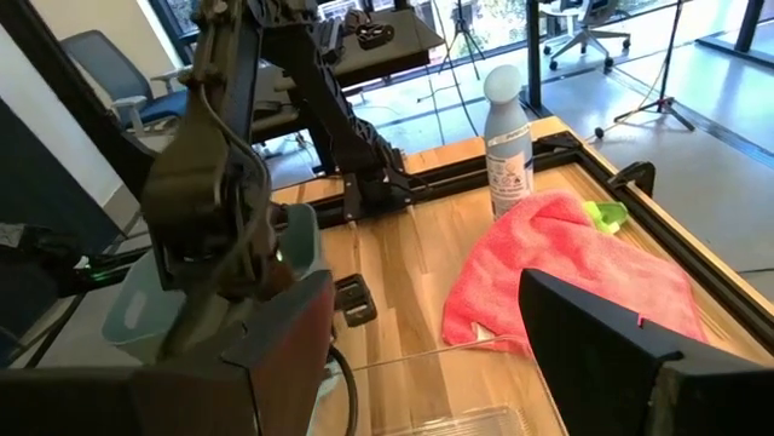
- the pale blue bottle actual length: 7.0 in
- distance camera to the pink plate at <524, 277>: pink plate not found
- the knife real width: knife not found
- can see the wooden table: YES
